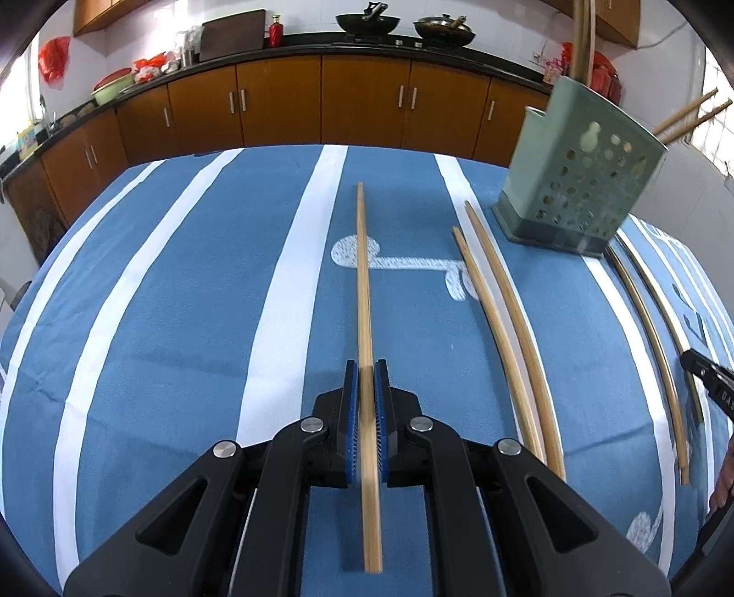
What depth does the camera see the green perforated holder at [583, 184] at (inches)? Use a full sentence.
In camera coordinates, the green perforated holder at [583, 184] has a depth of 6.2 in.
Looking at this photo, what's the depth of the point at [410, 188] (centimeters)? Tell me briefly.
The depth of the point at [410, 188] is 24.7 cm.
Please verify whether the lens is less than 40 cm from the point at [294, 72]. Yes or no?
No.
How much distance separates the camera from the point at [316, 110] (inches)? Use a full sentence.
The point at [316, 110] has a depth from the camera of 41.1 in.
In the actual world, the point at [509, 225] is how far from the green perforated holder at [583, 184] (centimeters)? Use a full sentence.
The vector from the point at [509, 225] to the green perforated holder at [583, 184] has a length of 7.6 cm.
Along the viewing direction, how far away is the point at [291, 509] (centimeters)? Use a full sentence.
The point at [291, 509] has a depth from the camera of 4.5 cm.
